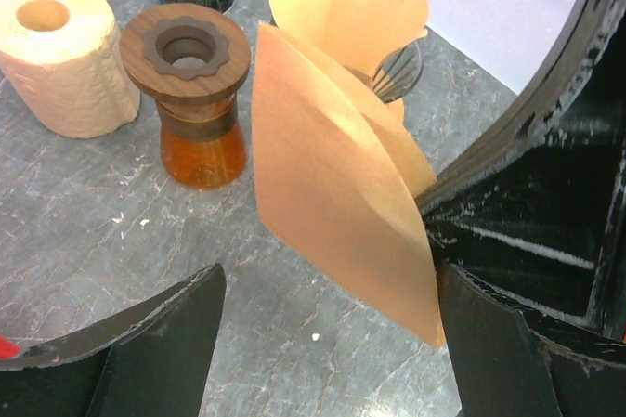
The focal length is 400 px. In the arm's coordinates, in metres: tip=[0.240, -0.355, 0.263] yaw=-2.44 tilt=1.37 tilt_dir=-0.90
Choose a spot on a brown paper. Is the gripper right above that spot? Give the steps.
Brown paper: pixel (358, 30)
Spot straight below the gripper: (285, 369)
Gap right in the image: about 0.028 m
Gap up in the image: about 0.212 m
Image right, in the arm's axes = (cos(yaw), sin(yaw)) = (cos(-2.44), sin(-2.44)) = (-0.764, -0.645)
Image up, in the arm's axes = (-sin(yaw), cos(yaw)) = (0.645, -0.764)
Move = gap right * image right + gap up * image up = 0.028 * (-0.764, -0.645) + 0.212 * (0.645, -0.764) = (0.115, -0.180) m
Target = tip + move = (0.240, -0.355) + (0.115, -0.180) = (0.355, -0.535) m
Length of the move = sqrt(0.115^2 + (-0.180)^2) = 0.214 m
Lined up (within 0.02 m)? 0.214 >= 0.02, so no
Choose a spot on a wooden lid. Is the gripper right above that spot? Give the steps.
Wooden lid: pixel (177, 30)
Spot straight below the gripper: (285, 369)
Gap right in the image: about -0.111 m
Gap up in the image: about 0.237 m
Image right, in the arm's axes = (cos(yaw), sin(yaw)) = (cos(-2.44), sin(-2.44)) = (-0.764, -0.645)
Image up, in the arm's axes = (-sin(yaw), cos(yaw)) = (0.645, -0.764)
Move = gap right * image right + gap up * image up = -0.111 * (-0.764, -0.645) + 0.237 * (0.645, -0.764) = (0.238, -0.109) m
Target = tip + move = (0.240, -0.355) + (0.238, -0.109) = (0.478, -0.464) m
Length of the move = sqrt(0.238^2 + (-0.109)^2) = 0.262 m
Lined up (within 0.02 m)? 0.262 >= 0.02, so no
